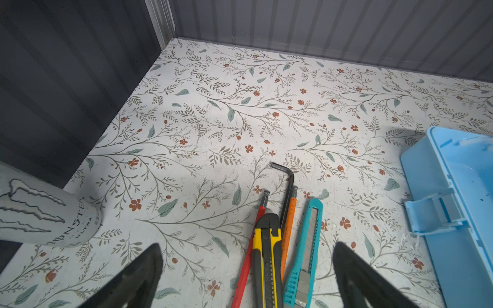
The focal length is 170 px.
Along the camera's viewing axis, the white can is 7.1 inches out.
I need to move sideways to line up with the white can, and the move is 8.2 inches to the left.
